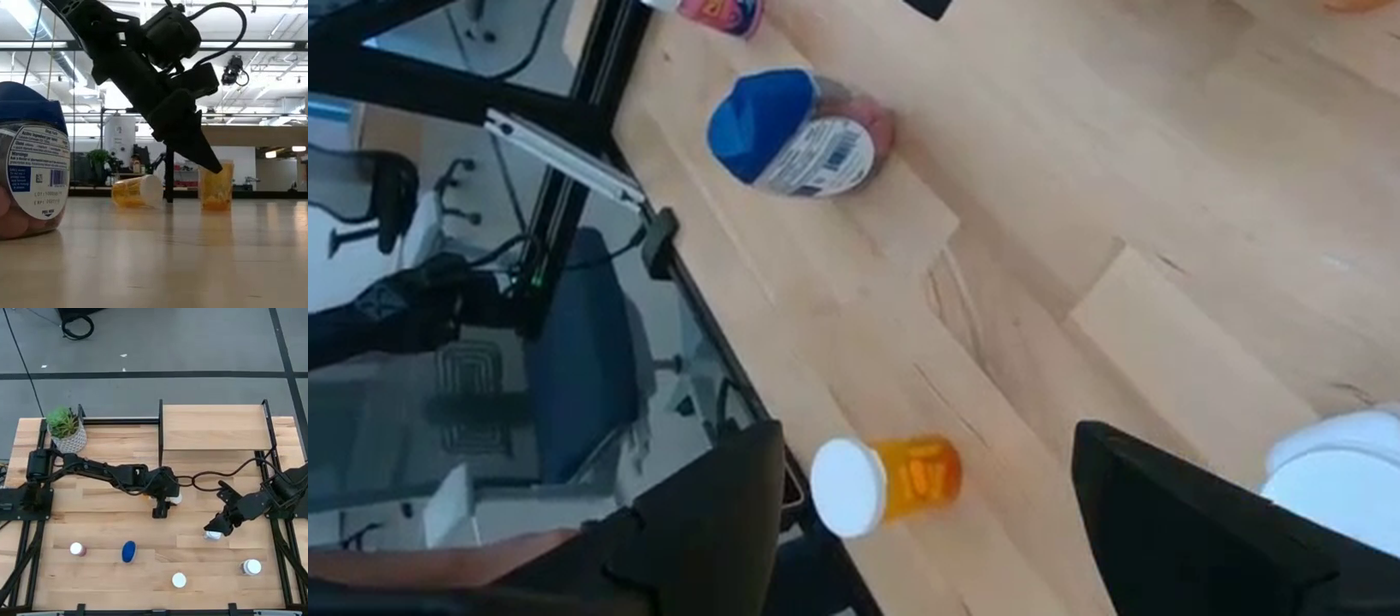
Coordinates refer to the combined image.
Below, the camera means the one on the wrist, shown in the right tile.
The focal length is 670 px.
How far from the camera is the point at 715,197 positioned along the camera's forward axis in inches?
20.64

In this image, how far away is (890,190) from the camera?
387 mm

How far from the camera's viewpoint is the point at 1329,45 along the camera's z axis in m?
0.233

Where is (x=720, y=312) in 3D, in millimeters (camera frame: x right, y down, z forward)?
(-102, 4, 515)

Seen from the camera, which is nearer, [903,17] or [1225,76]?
[1225,76]

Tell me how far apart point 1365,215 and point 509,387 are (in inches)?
75.50

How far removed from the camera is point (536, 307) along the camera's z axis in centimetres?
78.2

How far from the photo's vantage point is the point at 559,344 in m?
1.589

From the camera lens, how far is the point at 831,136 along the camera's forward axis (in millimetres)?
352

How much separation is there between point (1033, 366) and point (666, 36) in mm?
462

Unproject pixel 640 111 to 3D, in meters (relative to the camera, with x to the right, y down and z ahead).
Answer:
(-0.198, -0.180, 0.629)

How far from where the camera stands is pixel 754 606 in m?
0.087

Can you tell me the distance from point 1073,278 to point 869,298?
5.19 inches

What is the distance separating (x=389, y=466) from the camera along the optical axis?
67.93 inches

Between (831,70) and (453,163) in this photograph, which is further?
(453,163)

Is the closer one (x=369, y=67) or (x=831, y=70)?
(x=831, y=70)

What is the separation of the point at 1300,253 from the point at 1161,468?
198 mm
